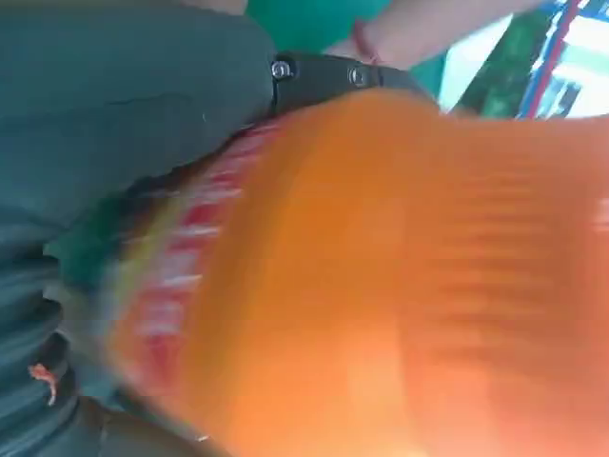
<question>Checking: how far is the spot at pixel column 517, row 50 from my camera right now?</question>
<answer>That's 7.2 ft.</answer>
<question>From the camera's point of view, is the spot at pixel column 429, row 71 more than 1.1 ft away? Answer yes or no.</question>
<answer>yes</answer>
<question>From where this photo was taken, how far away is the spot at pixel column 503, row 105?</question>
<answer>8.1 ft, roughly.</answer>
<question>How much distance separates the camera from the spot at pixel column 531, row 68?</question>
<answer>The depth is 7.5 ft.</answer>
<question>What's the depth to the spot at pixel column 533, row 41?</question>
<answer>Looks like 7.1 ft.</answer>
<question>Distance of the spot at pixel column 503, row 105 relative to the spot at pixel column 533, row 41?</question>
<answer>They're about 1.3 ft apart.</answer>
